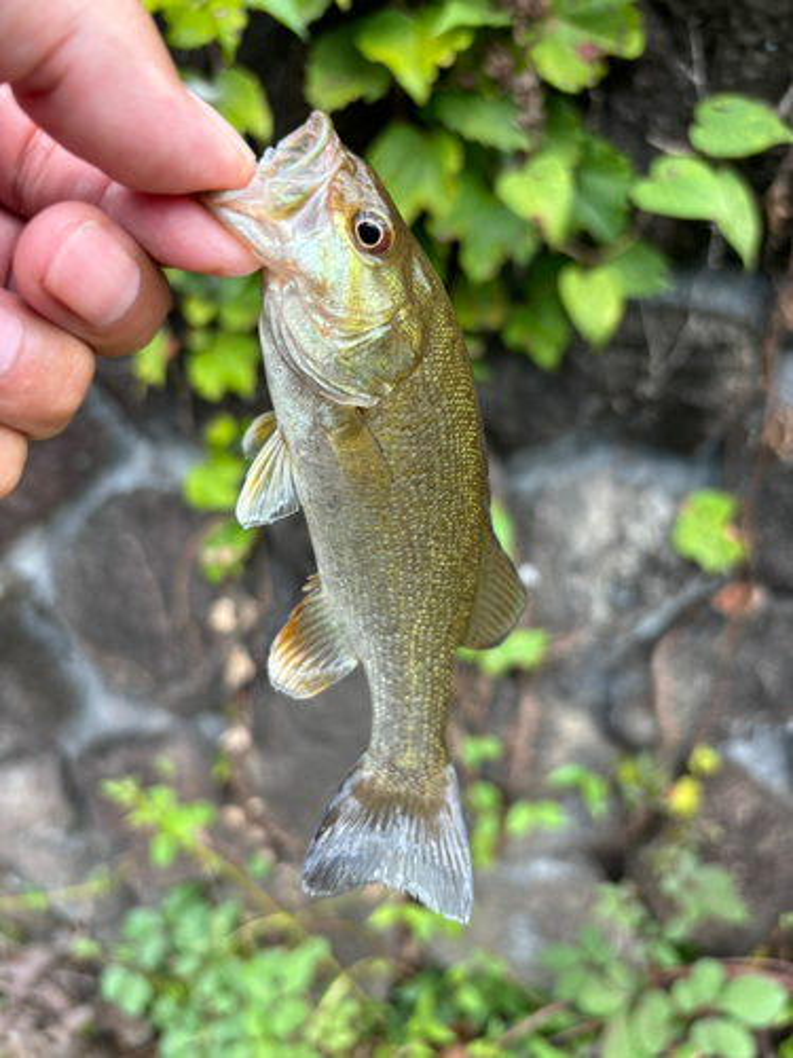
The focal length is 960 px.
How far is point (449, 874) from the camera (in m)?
0.326
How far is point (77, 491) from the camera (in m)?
0.496
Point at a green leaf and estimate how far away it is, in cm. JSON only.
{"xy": [703, 199], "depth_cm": 36.1}
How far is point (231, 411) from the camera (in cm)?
48.1
